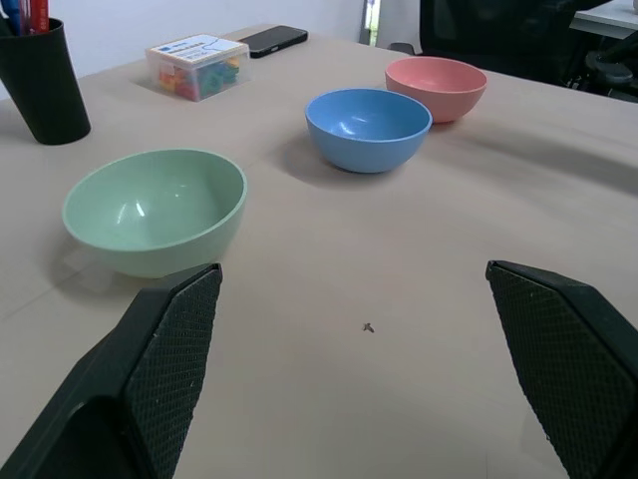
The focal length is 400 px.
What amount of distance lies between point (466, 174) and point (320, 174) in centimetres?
15.7

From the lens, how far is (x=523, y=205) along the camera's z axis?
0.386 m

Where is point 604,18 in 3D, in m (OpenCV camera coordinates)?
(0.753, -0.592, 1.029)

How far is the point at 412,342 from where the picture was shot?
260 mm

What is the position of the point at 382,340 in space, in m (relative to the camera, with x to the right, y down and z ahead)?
(0.042, 0.065, 0.262)

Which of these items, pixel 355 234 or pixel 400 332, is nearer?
pixel 400 332

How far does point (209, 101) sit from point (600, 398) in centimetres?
58.3

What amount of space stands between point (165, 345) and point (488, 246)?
0.321m

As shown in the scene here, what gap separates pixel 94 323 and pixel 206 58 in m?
0.411

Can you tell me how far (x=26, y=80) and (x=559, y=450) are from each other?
1.714ft

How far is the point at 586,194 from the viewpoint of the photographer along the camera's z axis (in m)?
0.405

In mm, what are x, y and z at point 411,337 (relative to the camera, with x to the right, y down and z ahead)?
(61, 64, 263)

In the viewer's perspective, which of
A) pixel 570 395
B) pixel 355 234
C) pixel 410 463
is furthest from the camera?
pixel 355 234

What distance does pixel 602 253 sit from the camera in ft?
1.095

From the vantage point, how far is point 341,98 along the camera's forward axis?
17.88 inches

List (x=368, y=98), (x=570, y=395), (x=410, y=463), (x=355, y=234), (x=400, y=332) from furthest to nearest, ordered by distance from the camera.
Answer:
(x=368, y=98) → (x=355, y=234) → (x=400, y=332) → (x=410, y=463) → (x=570, y=395)

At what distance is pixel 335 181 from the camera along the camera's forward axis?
15.95 inches

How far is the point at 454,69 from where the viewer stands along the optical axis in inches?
21.92

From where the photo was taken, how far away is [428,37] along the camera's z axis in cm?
113.9

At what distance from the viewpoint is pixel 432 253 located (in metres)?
0.328

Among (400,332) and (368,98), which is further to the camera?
(368,98)

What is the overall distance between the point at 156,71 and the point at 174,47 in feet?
0.148
